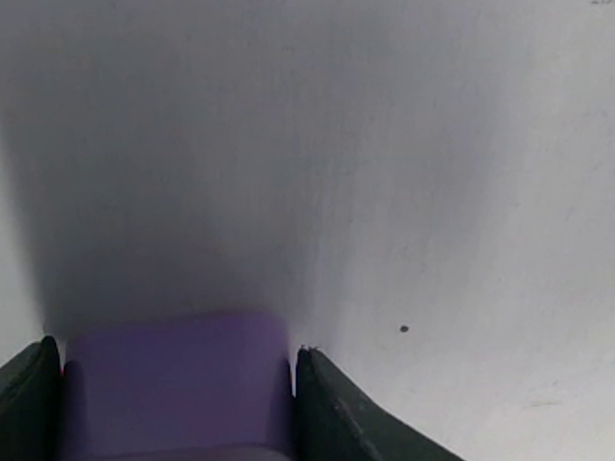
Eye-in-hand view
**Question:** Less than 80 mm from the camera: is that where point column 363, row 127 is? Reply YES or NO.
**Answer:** NO

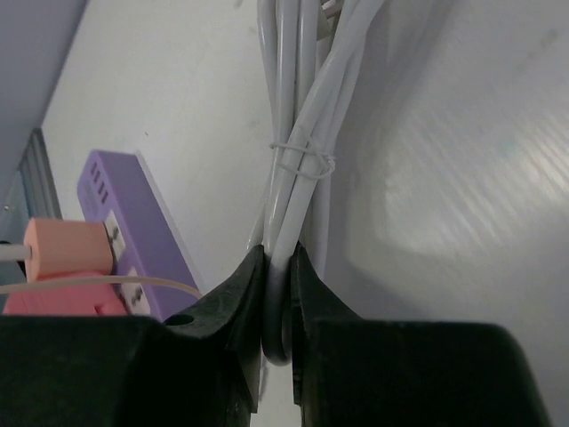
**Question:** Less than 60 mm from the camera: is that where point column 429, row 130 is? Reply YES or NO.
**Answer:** NO

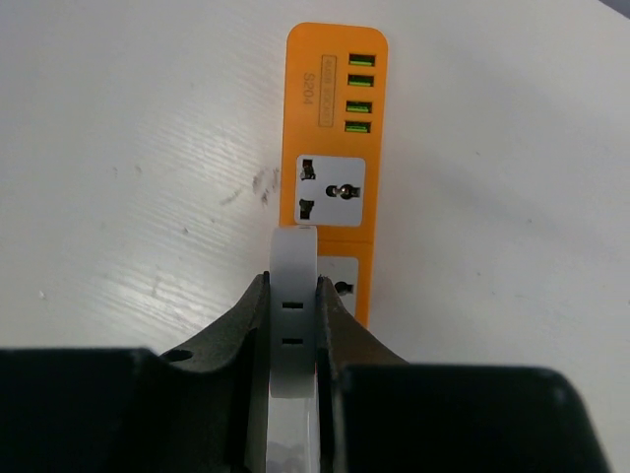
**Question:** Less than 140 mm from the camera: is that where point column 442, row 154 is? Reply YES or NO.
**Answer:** NO

